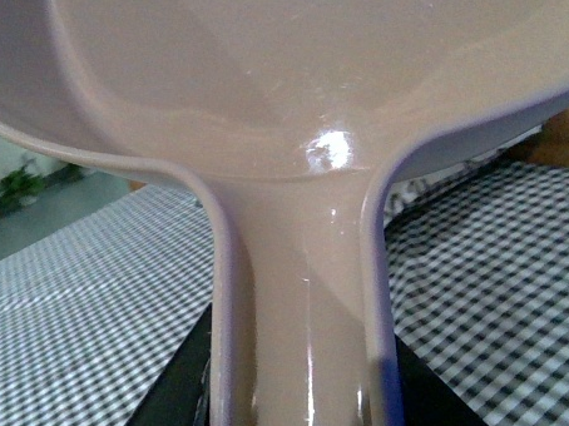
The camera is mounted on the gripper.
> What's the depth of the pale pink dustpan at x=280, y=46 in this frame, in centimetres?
15.8 centimetres.
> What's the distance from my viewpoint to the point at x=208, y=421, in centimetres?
7.1 centimetres.
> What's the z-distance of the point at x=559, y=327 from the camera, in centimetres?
51.3 centimetres.
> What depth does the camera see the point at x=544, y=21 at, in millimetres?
144 millimetres.
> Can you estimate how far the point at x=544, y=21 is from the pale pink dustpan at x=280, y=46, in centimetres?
7.5 centimetres.
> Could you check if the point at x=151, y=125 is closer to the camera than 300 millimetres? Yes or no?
Yes.
